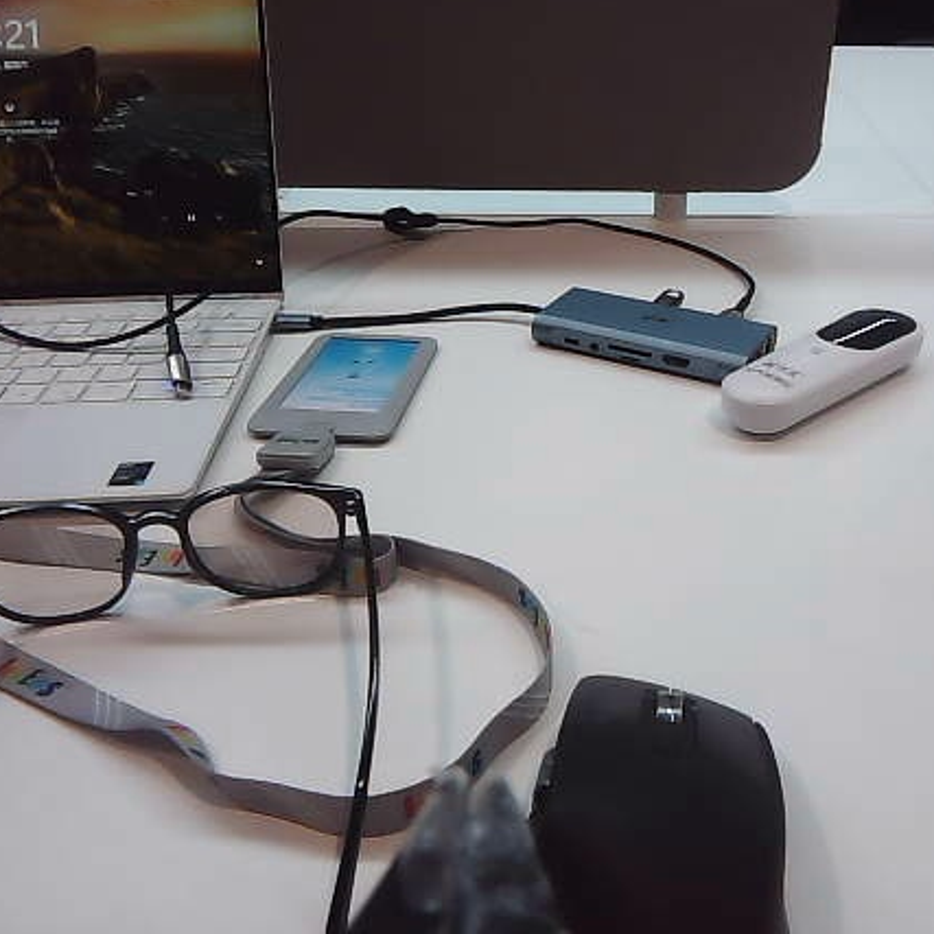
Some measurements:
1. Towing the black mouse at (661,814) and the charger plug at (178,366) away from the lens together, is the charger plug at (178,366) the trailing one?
no
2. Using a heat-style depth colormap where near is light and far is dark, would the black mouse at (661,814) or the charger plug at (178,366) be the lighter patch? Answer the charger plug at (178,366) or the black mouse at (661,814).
the black mouse
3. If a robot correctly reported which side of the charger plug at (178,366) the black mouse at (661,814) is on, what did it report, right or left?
right
